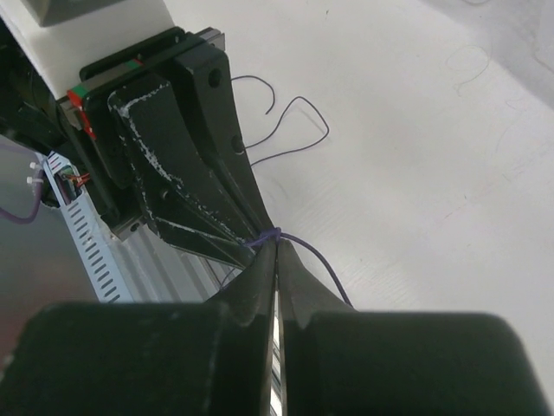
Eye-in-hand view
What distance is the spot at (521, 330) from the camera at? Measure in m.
0.294 meters.
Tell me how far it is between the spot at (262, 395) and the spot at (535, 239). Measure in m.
0.343 meters.
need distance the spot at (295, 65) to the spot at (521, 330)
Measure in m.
0.372 meters.
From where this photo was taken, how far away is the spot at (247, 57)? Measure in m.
0.449 meters.
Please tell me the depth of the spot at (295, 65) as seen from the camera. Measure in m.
0.427 meters.
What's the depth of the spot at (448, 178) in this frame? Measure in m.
0.345 meters.
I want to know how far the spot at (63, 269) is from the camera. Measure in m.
0.415 meters.
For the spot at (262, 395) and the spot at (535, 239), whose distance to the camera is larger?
The spot at (535, 239).
